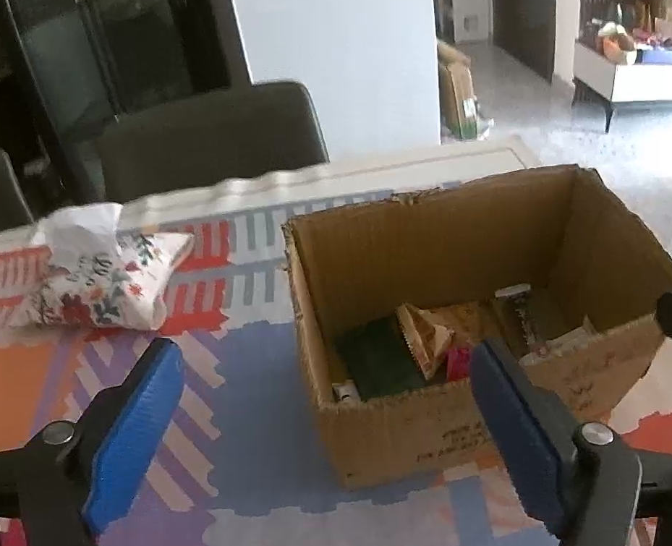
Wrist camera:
Can you tell me which is farther away, point (43, 373) or point (44, 204)?
Point (44, 204)
Can you tell me which is farther away, point (626, 150) or point (607, 308)?
Point (626, 150)
Can you tell me which is farther away, point (384, 485) or point (83, 502)?
Point (384, 485)
Can you tell how far point (544, 351) is from the camera?
0.325 metres
How far would I have to move to get from point (607, 308) to point (44, 204) in a straight line?
2.352 metres
I'd like to know the distance between point (544, 351) and point (83, 502).
0.337 metres
Distance, point (384, 485) to point (626, 150)?
2.167 metres
